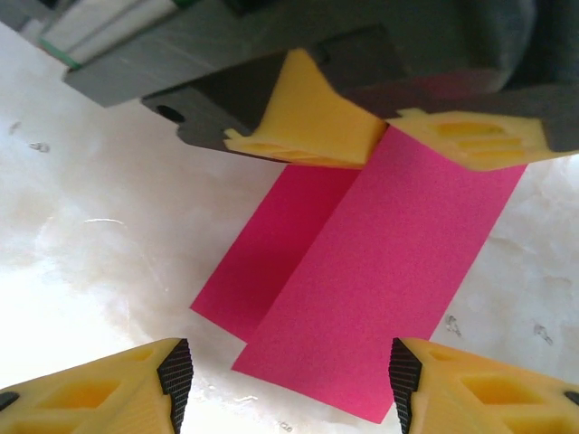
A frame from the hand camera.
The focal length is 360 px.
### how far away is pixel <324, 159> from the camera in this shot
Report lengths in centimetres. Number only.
9.3

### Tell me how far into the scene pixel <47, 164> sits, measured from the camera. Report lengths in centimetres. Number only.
12.2

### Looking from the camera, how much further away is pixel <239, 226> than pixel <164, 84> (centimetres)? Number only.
8.7

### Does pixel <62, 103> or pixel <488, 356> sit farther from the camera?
pixel <488, 356>

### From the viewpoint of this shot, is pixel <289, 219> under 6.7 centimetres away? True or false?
false

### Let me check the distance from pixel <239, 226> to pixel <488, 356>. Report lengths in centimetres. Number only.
13.2

